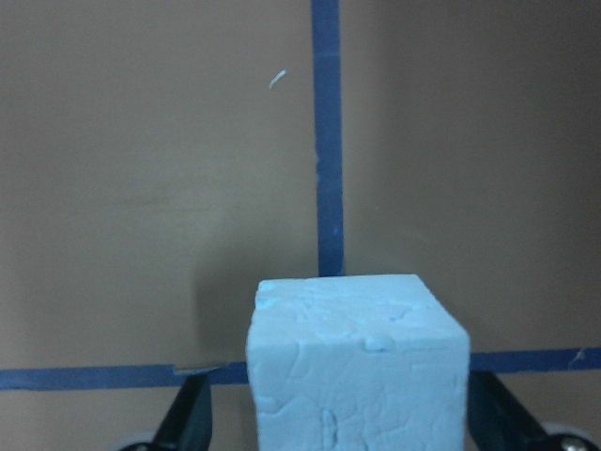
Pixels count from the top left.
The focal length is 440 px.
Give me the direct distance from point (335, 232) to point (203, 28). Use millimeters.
88 mm.
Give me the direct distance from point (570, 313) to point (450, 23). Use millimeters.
122 mm.
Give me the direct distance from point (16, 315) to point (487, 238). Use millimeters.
188 mm.
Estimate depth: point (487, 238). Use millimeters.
169 mm.
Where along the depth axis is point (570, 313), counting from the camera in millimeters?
175 mm.
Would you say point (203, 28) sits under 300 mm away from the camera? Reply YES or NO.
YES.
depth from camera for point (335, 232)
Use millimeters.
168 mm.
